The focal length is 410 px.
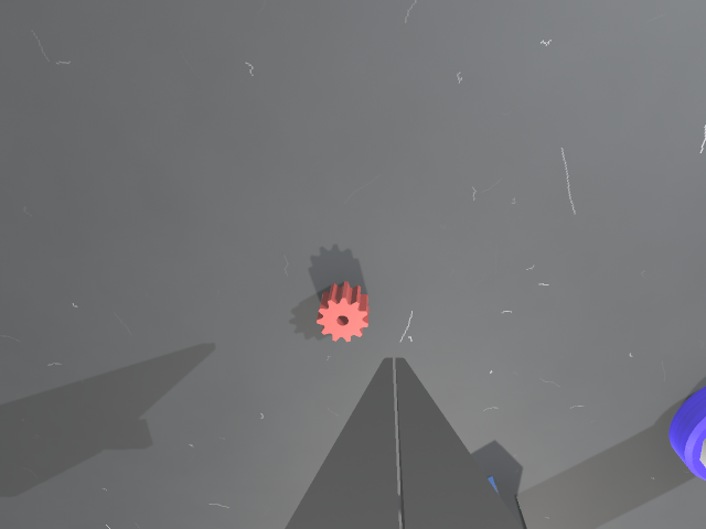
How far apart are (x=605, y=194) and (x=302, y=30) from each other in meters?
0.180

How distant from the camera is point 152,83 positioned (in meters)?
0.210

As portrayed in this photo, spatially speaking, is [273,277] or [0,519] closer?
[273,277]

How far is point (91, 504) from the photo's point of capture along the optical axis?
34.6 centimetres

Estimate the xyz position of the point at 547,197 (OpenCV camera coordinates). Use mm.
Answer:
(109, -37, 221)

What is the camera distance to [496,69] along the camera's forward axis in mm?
196

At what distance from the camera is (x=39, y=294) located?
26.5cm

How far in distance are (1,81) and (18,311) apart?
5.37 inches

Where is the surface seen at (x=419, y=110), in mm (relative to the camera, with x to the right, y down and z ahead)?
(34, -78, 207)

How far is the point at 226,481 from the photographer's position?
328mm

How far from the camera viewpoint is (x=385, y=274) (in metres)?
0.246

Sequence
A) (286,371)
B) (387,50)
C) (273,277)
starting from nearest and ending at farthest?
(387,50)
(273,277)
(286,371)

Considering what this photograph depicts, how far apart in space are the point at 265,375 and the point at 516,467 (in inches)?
8.07

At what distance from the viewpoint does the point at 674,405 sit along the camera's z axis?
10.90 inches

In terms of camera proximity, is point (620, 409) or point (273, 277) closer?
point (273, 277)

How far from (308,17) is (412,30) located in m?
0.049

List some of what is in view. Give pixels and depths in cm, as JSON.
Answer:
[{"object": "gear", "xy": [346, 306], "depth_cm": 23.4}]

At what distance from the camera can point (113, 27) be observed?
20.1cm
